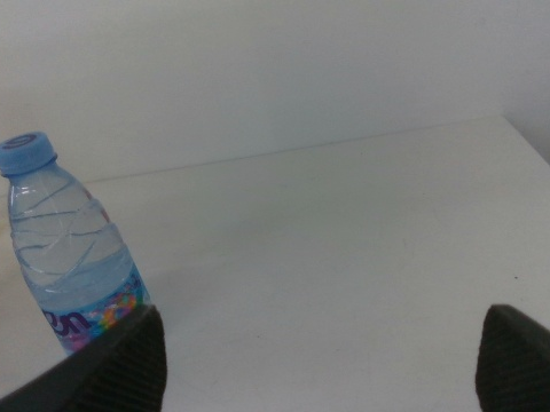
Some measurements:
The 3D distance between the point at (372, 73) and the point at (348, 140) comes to three inches.
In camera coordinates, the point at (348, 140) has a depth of twenty-five inches.
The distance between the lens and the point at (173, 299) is seventeen inches.
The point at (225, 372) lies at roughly fourteen inches from the camera.
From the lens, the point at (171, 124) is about twenty-five inches away.
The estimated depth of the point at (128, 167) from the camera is twenty-six inches.
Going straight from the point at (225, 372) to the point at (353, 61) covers fifteen inches.
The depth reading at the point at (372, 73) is twenty-four inches.
